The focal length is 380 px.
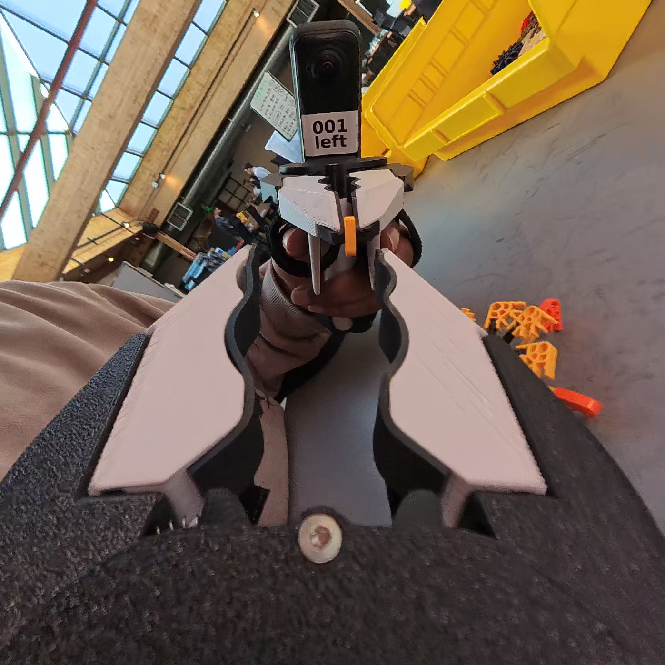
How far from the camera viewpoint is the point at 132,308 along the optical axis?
1.351ft

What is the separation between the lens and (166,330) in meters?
0.094

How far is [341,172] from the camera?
0.230 meters

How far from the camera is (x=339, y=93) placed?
238 millimetres

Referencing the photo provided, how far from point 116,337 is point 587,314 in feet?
1.244

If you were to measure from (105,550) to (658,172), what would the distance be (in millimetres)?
240

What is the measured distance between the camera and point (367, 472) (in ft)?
0.787

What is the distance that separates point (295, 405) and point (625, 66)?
0.372 metres

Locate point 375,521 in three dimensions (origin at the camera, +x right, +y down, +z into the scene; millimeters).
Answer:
(21, 96, 213)

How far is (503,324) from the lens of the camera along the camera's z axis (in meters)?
0.171

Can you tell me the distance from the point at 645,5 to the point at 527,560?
36.4 centimetres

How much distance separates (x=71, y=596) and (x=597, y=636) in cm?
6.2

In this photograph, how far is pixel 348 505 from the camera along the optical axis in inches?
9.38

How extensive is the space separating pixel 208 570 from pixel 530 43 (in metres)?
0.507

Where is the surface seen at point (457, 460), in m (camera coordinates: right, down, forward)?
(0.021, 0.021, 0.070)

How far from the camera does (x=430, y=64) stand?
0.403 metres

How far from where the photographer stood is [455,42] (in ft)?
1.335

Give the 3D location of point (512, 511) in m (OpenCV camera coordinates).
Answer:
(0.027, 0.027, 0.063)
